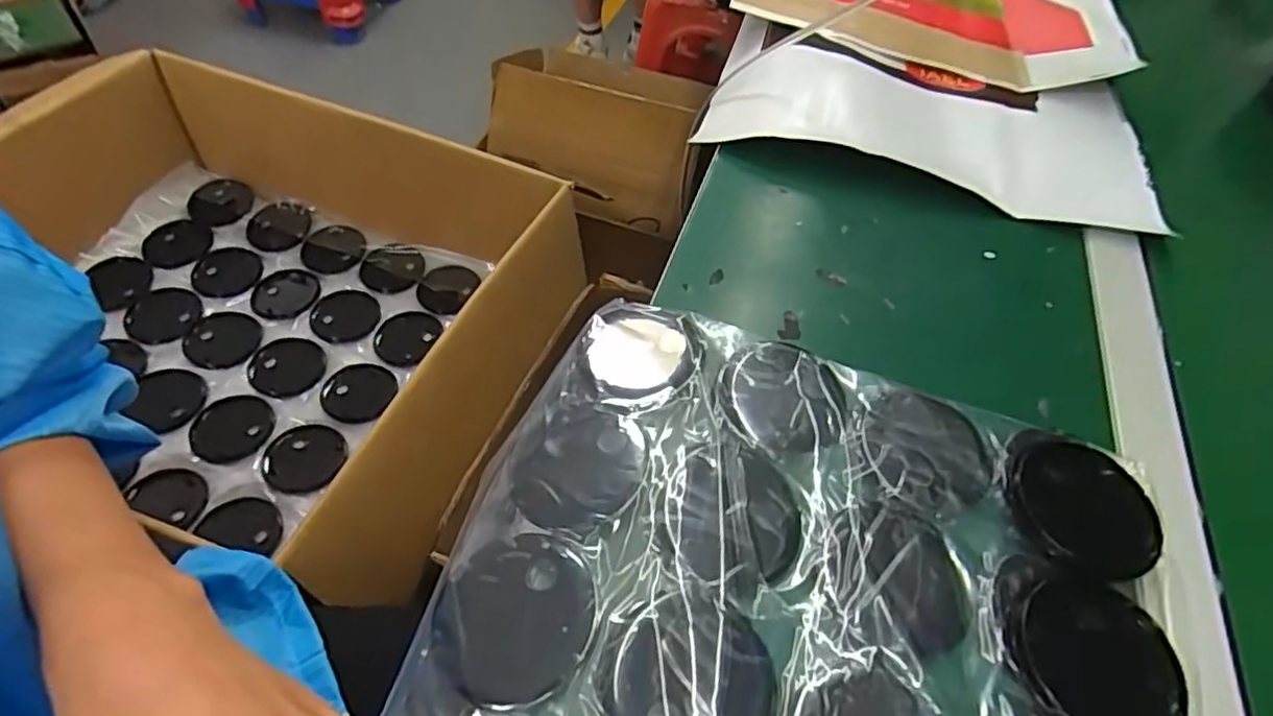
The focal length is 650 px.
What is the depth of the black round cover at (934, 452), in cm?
36.9
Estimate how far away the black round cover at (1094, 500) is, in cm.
35.1
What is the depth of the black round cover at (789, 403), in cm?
38.2
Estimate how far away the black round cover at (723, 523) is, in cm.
33.2
